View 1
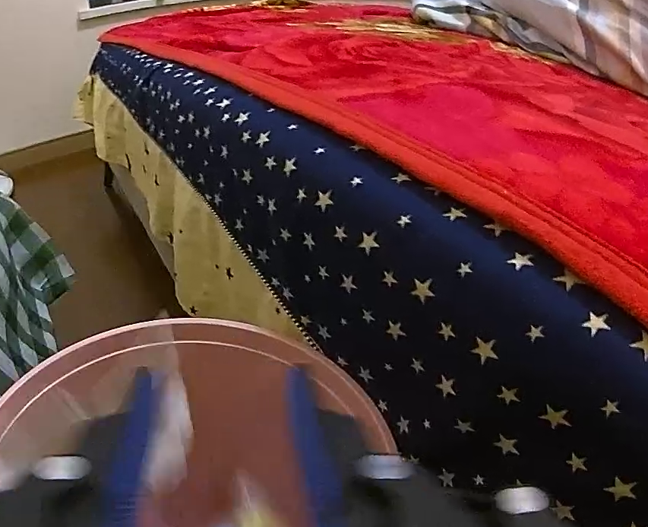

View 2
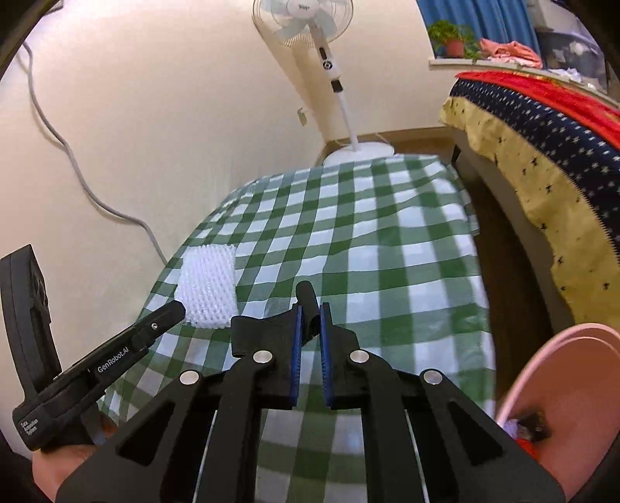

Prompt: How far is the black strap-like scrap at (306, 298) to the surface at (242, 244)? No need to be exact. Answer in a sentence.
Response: Taking depth into account, the black strap-like scrap at (306, 298) and the surface at (242, 244) are 237 millimeters apart.

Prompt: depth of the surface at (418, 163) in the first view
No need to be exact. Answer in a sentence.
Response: The depth at the surface at (418, 163) in the first view is 221 millimeters.

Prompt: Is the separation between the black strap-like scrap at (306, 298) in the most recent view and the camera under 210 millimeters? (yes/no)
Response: yes

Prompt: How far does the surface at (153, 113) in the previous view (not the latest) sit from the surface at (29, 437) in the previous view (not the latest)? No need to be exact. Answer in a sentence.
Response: In the real scene, the surface at (29, 437) in the previous view (not the latest) and the surface at (153, 113) in the previous view (not the latest) are separated by 391 millimeters, point to point.

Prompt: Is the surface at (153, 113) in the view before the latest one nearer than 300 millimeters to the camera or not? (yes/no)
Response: no

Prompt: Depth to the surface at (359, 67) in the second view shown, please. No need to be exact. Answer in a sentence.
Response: Along the camera's viewing axis, the surface at (359, 67) in the second view shown is 977 millimeters out.

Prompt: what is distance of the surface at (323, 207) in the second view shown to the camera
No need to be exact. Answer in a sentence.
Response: The depth at the surface at (323, 207) in the second view shown is 362 millimeters.

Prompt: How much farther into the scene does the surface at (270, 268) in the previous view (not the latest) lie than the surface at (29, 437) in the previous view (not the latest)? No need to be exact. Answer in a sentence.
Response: Taking the surface at (29, 437) in the previous view (not the latest) as the reference, the surface at (270, 268) in the previous view (not the latest) is farther away by 85 millimeters.

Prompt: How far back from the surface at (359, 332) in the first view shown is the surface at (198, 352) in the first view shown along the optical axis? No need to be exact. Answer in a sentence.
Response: Seen from the camera, the surface at (198, 352) in the first view shown lies further off than the surface at (359, 332) in the first view shown by about 58 millimeters.

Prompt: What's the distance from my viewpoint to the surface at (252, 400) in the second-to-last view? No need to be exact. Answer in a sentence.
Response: As far as I can tell, the surface at (252, 400) in the second-to-last view is 322 millimeters from the camera.

